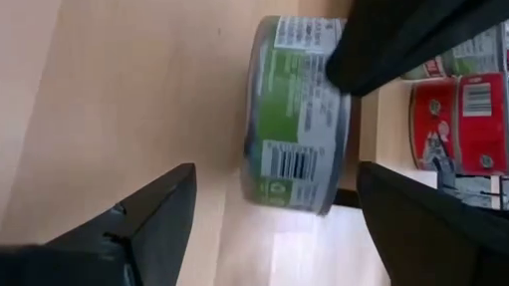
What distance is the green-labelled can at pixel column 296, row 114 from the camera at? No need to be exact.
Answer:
Around 4 inches.
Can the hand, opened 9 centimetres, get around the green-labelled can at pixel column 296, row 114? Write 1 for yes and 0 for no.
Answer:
1
